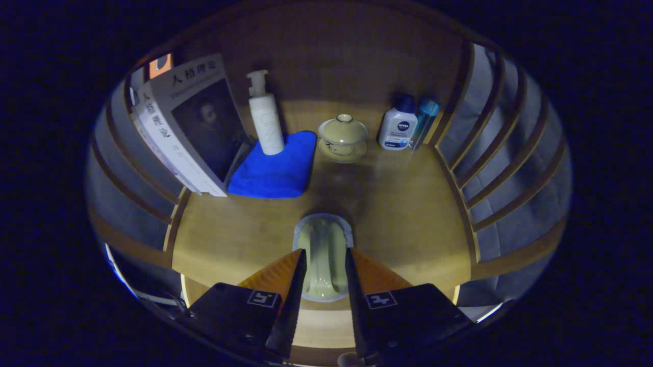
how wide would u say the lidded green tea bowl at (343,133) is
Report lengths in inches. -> about 3.0 inches
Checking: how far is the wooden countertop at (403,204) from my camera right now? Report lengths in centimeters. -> about 23.5 centimeters
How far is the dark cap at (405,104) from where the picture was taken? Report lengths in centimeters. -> about 21.2 centimeters
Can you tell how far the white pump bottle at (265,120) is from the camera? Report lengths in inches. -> about 9.1 inches
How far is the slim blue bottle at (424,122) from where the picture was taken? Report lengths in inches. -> about 9.8 inches
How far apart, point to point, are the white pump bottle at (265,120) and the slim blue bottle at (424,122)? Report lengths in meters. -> about 0.282 meters
